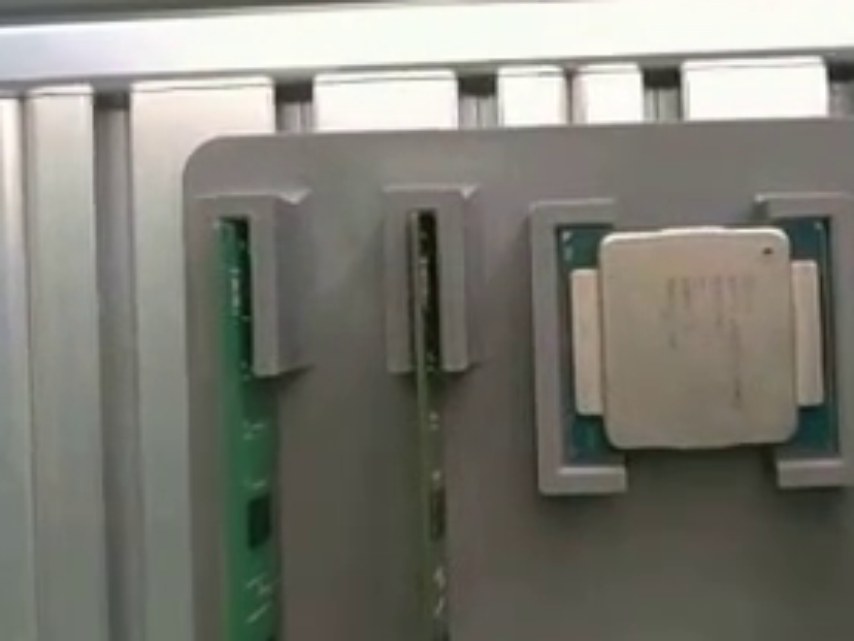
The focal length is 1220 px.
1. gripper aperture needed for the square silver processor chip at (697,317)? [cm]
3.7
2. What's the camera depth reading for the square silver processor chip at (697,317)? [cm]
24.1
